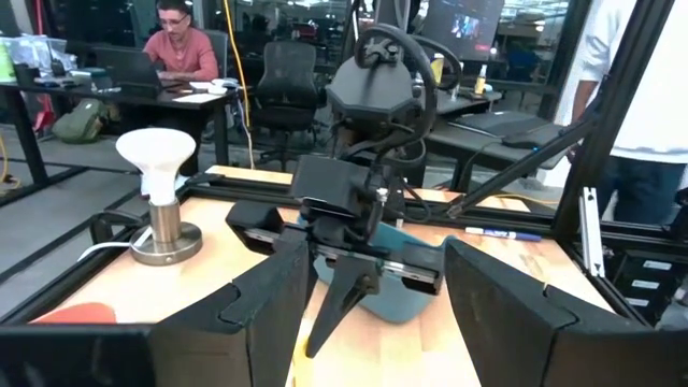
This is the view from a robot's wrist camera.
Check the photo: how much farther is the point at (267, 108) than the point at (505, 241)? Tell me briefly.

Around 2350 mm deeper.

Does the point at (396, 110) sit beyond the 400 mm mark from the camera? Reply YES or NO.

NO.

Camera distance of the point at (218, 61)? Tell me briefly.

The point at (218, 61) sits about 2597 mm away.

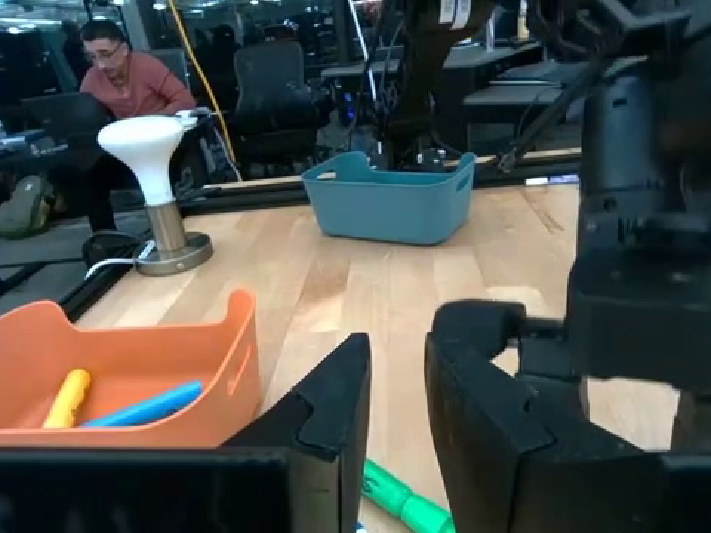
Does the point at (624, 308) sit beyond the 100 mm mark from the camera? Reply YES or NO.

YES.

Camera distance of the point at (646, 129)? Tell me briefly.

The point at (646, 129) sits about 209 mm away.

